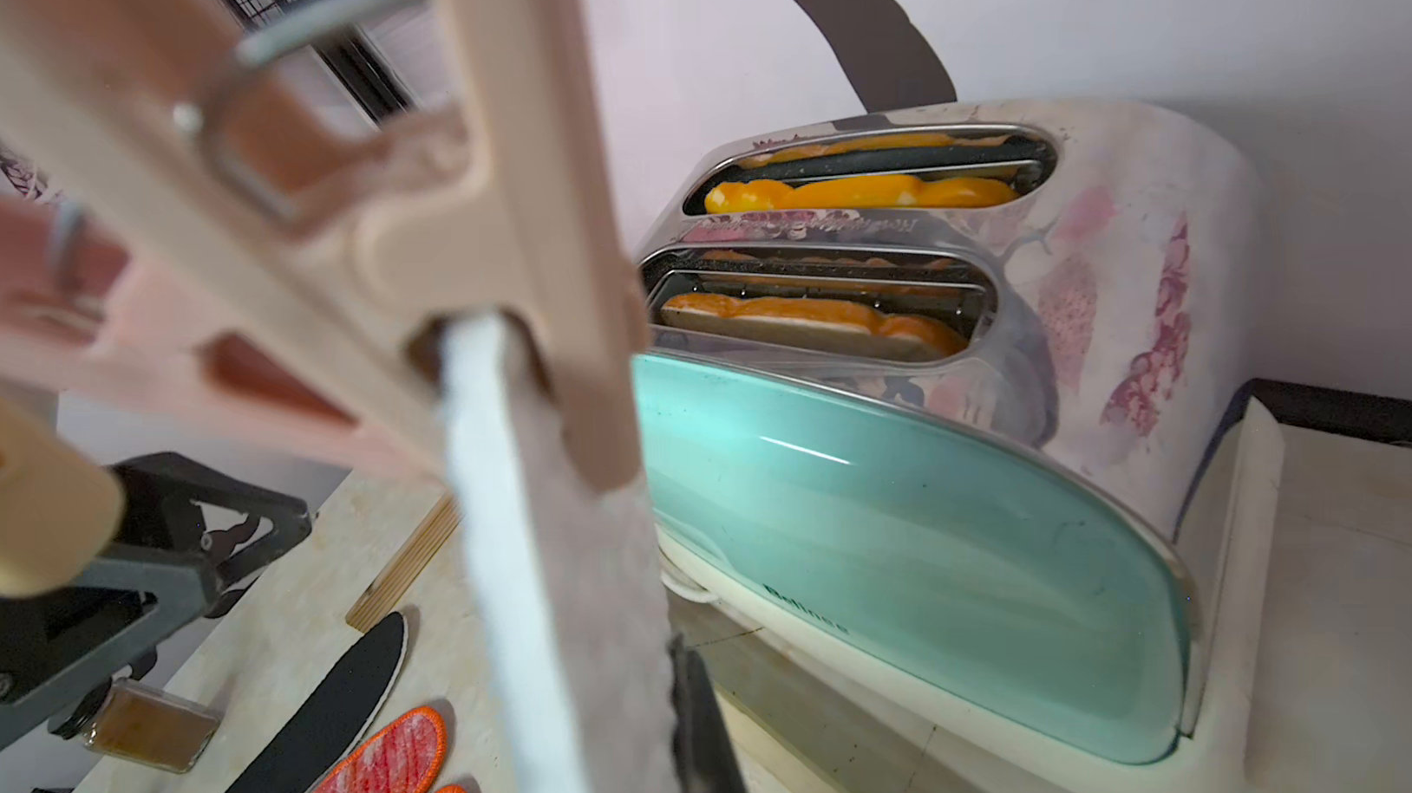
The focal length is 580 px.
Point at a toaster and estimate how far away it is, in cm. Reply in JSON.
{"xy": [977, 503], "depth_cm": 14.4}
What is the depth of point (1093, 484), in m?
0.133
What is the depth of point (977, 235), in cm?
17.7
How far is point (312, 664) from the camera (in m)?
0.505
